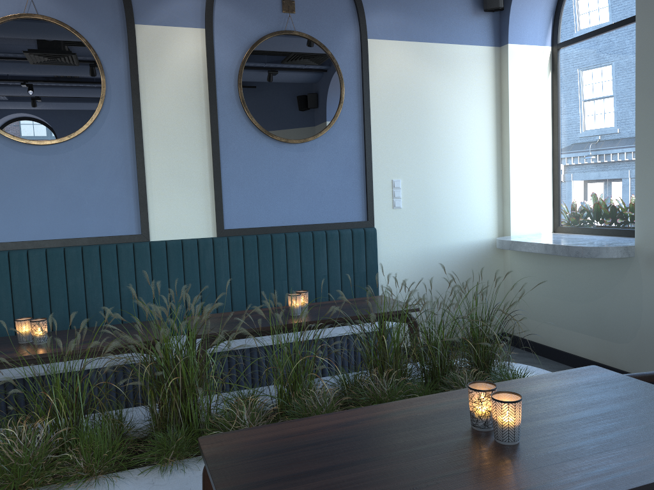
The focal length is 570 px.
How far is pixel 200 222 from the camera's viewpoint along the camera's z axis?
422cm

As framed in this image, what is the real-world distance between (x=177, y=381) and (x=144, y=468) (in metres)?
0.33

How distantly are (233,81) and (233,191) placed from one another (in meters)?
0.82

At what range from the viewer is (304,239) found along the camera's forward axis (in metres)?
4.43

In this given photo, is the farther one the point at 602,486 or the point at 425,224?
the point at 425,224

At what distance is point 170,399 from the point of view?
2.15 m

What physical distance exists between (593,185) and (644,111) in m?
1.14

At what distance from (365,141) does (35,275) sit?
263 centimetres

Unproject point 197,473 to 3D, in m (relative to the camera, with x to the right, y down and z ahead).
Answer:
(-0.45, 0.80, 1.98)

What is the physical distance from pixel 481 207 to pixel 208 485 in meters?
4.02

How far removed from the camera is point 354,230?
180 inches

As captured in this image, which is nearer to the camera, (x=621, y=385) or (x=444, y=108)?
(x=621, y=385)

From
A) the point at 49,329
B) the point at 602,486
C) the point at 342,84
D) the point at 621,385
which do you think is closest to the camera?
the point at 602,486

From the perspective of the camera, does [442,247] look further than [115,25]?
Yes

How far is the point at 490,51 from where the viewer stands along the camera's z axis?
500 centimetres

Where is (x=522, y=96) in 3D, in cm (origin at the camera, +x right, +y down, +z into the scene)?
(173, -132, 502)

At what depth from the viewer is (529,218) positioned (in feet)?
16.8

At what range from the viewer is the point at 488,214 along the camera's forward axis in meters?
5.10

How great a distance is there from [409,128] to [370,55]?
679 millimetres

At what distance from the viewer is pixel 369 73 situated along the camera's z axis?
15.1 ft

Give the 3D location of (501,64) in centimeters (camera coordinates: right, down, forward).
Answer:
(155, -160, 503)

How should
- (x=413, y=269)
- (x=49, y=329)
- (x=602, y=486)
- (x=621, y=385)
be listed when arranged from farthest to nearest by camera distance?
1. (x=413, y=269)
2. (x=49, y=329)
3. (x=621, y=385)
4. (x=602, y=486)

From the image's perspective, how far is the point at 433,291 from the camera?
4.96 meters
